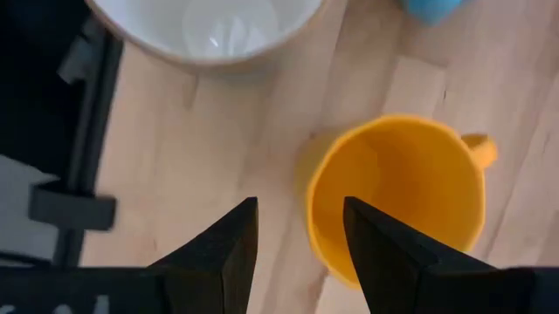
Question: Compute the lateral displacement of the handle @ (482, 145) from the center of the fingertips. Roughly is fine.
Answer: 10 cm right

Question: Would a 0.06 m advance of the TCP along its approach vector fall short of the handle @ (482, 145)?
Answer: no

